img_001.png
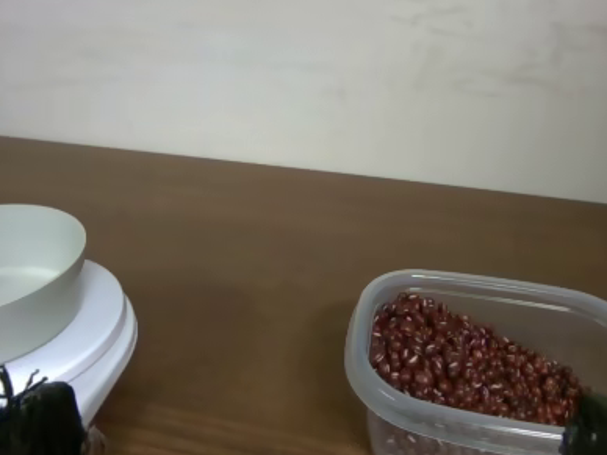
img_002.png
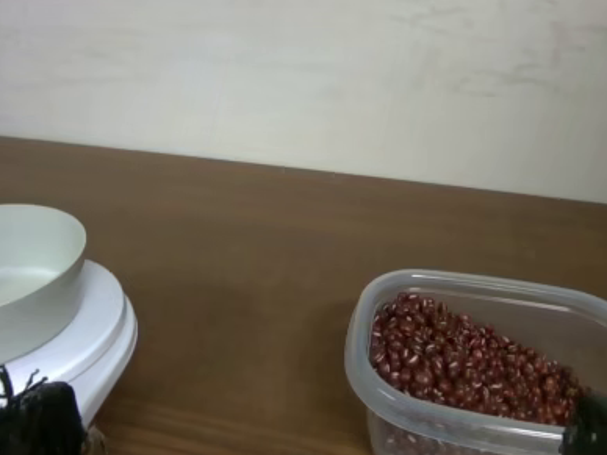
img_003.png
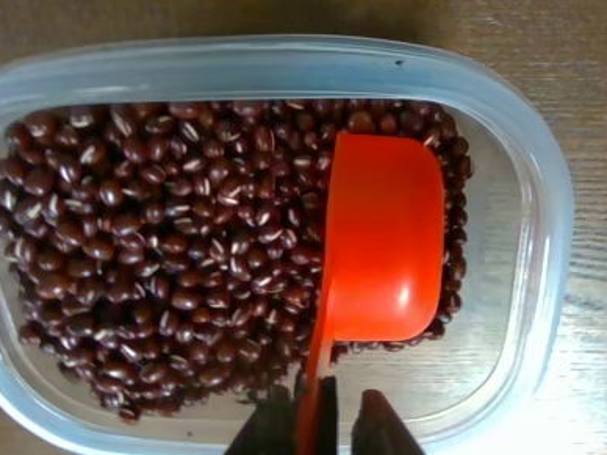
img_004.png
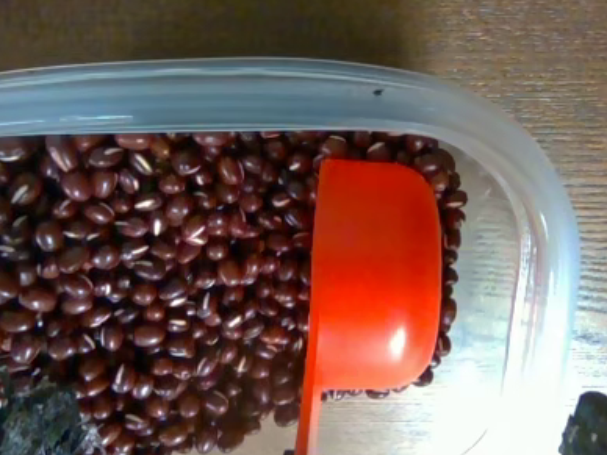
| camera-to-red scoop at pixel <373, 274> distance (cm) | 10.8 |
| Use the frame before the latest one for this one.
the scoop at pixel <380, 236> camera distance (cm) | 12.3 |
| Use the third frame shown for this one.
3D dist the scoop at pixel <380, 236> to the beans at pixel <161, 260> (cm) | 6.3 |
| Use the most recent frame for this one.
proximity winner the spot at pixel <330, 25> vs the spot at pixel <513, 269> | spot at pixel <330, 25> |
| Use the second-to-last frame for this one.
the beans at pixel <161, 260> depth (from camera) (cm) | 14.6 |
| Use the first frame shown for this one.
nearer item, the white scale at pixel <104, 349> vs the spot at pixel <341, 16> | white scale at pixel <104, 349> |
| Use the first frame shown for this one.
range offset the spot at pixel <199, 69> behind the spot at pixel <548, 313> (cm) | 31.3 |
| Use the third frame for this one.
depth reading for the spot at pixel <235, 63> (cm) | 10.9 |
